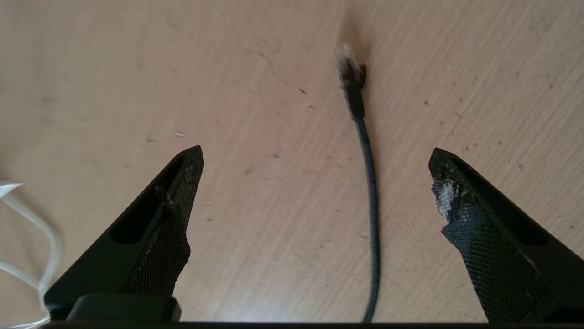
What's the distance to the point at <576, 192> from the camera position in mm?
176 millimetres
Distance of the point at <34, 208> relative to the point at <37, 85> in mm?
93 millimetres
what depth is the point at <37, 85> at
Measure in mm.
196 millimetres
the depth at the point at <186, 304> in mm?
230 millimetres
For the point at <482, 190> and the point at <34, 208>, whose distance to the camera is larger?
the point at <34, 208>
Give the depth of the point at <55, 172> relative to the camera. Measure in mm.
212 millimetres
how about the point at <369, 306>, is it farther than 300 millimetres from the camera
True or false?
false
